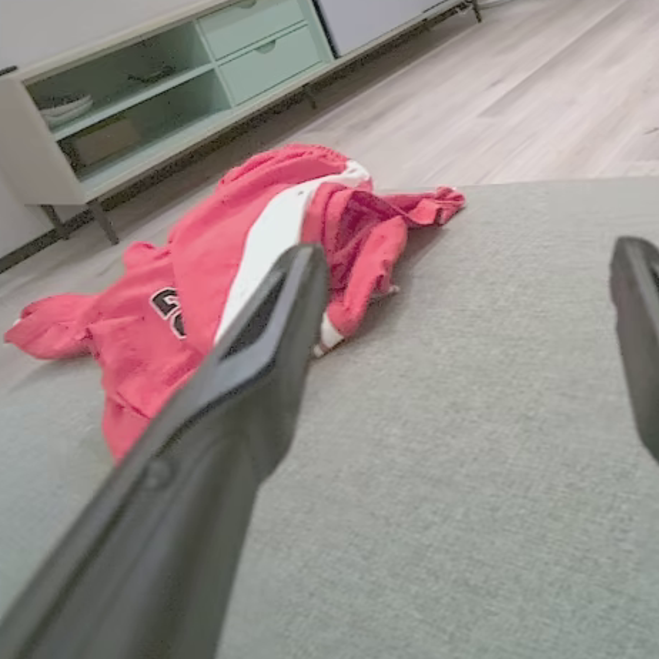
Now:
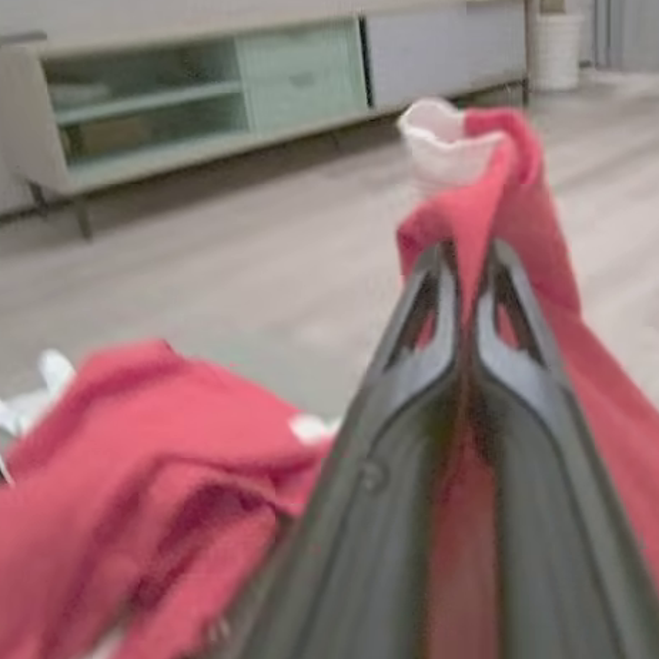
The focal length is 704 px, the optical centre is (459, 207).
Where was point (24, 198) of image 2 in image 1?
[42, 226]
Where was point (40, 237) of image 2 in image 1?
[69, 253]
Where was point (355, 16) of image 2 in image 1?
out of view
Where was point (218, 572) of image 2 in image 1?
[378, 252]
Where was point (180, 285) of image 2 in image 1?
hidden
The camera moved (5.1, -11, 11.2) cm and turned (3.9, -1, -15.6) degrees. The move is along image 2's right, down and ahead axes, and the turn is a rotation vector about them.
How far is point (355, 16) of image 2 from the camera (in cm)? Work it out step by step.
Same point in image 1: out of view, so can't triangulate
Depth by eye ≈ 230.5 cm
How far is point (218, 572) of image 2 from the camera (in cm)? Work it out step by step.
Same point in image 1: (378, 252)
Lens distortion: small
With the camera's turn undone = (378, 252) rotated by (-3.9, 1, 15.6) degrees = (374, 278)
Parallax in y = 278 − 572 = -294 px
Pixels from centre = 278 − 207 = 71 px
Depth = (focal length × move down − pixels from centre × move ahead) / parallax = (704 × (-11) − 71 × 11.2) / (-294) = (-7744 − 795.2) / (-294) = -8539.2 / (-294) = 29.0 cm
